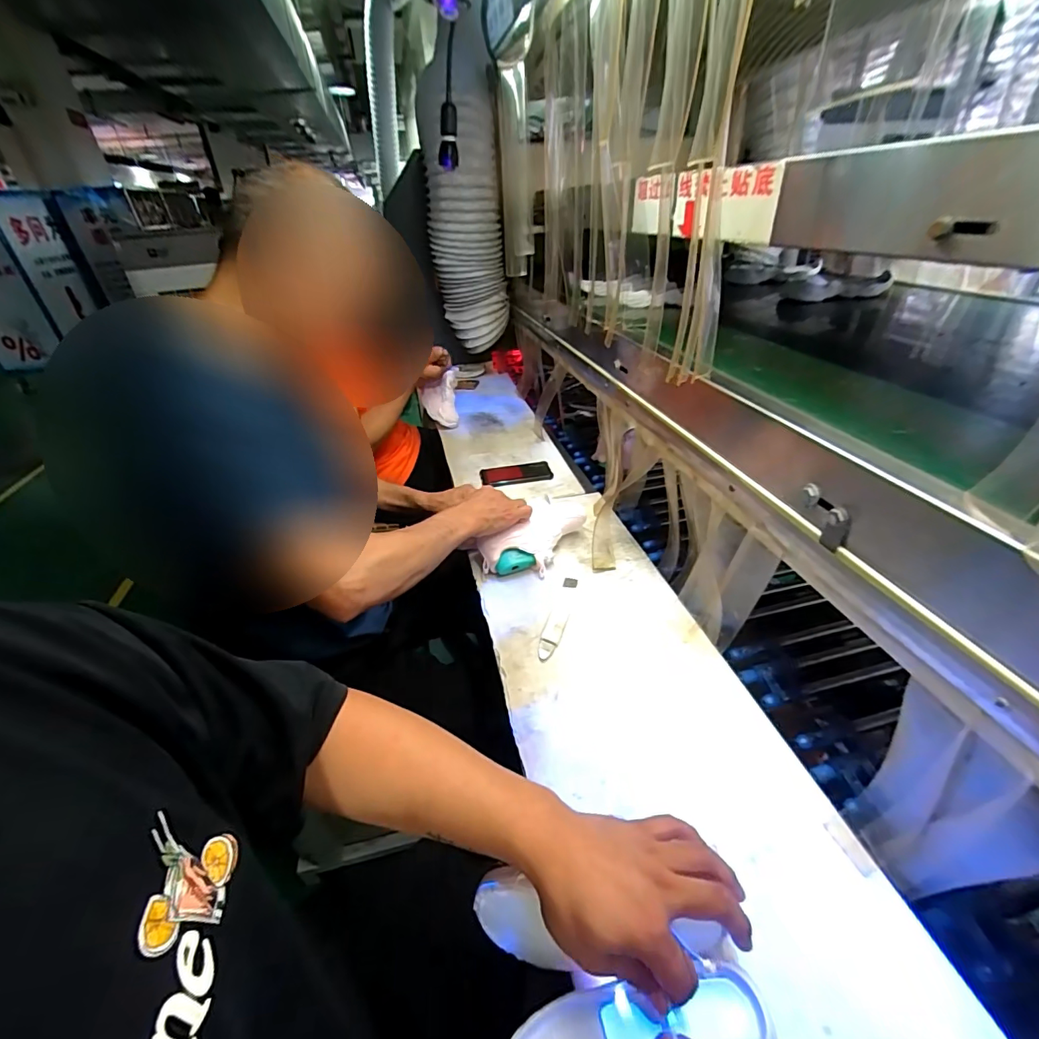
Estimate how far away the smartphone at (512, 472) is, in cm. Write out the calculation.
Edges: (480, 479), (551, 469)
Actual size parallel to the image plane ≈ 16.3 cm
Size in the image = √((551 - 480)² + (479 - 469)²) = 72 px
Focal length ≈ 480 px
Distance from the camera = focal length × actual size / size in the image = 480 × 16.3 / 72 = 108.7 cm
